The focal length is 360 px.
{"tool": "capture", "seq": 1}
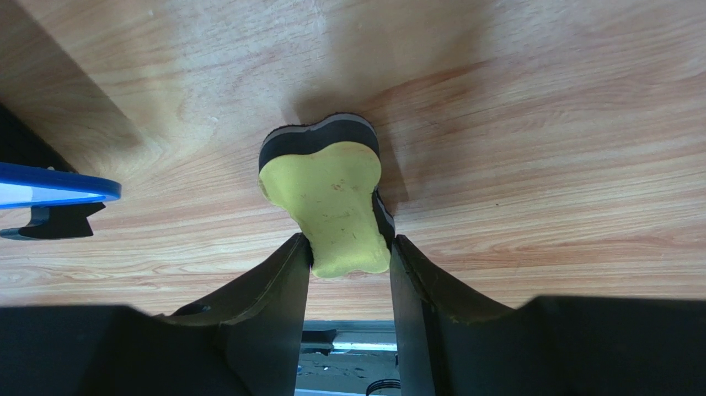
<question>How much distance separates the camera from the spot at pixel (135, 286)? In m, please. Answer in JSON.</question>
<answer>{"estimate_m": 0.265}</answer>
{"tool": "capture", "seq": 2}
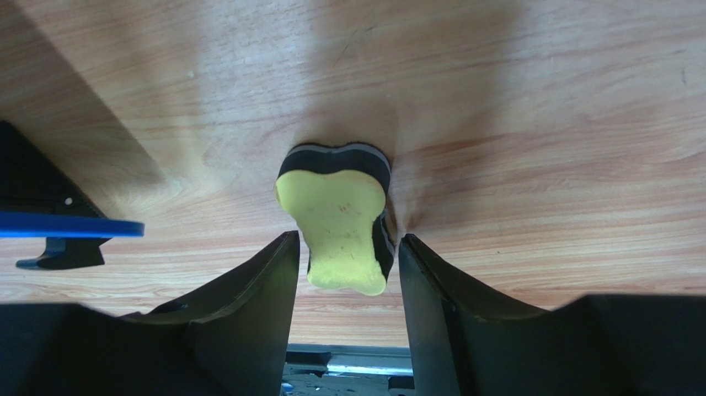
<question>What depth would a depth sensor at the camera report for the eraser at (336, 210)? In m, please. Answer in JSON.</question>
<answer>{"estimate_m": 0.120}</answer>
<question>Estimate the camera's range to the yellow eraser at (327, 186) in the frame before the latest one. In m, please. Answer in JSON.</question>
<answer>{"estimate_m": 0.112}</answer>
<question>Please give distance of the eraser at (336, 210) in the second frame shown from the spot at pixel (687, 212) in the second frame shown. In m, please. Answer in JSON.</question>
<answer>{"estimate_m": 0.122}</answer>
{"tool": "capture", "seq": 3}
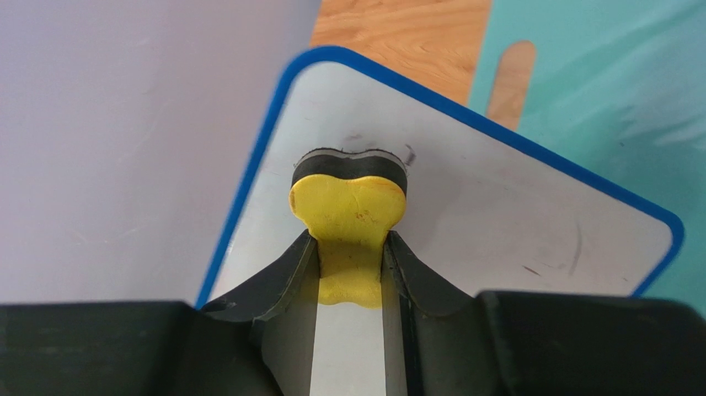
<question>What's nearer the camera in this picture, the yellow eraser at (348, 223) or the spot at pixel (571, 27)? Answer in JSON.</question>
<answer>{"estimate": "yellow eraser at (348, 223)"}</answer>
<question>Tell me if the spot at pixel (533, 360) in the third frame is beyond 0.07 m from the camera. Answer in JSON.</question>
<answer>{"estimate": false}</answer>
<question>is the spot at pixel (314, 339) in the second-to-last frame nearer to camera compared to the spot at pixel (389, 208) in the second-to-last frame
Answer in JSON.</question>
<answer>{"estimate": false}</answer>
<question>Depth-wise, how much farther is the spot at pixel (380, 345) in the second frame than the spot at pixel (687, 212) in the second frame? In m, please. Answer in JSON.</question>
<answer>{"estimate_m": 0.124}</answer>
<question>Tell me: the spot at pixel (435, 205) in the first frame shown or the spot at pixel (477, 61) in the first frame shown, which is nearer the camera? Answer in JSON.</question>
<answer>{"estimate": "spot at pixel (477, 61) in the first frame shown"}</answer>
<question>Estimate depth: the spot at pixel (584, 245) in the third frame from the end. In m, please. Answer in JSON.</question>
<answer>{"estimate_m": 0.153}</answer>
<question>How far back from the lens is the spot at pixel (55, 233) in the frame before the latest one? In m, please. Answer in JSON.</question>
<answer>{"estimate_m": 0.104}</answer>
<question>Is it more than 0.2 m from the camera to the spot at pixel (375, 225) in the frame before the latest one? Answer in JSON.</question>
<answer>{"estimate": false}</answer>
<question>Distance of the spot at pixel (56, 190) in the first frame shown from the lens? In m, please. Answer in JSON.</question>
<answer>{"estimate_m": 0.116}</answer>
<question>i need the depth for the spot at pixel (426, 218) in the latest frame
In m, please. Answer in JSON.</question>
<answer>{"estimate_m": 0.162}</answer>
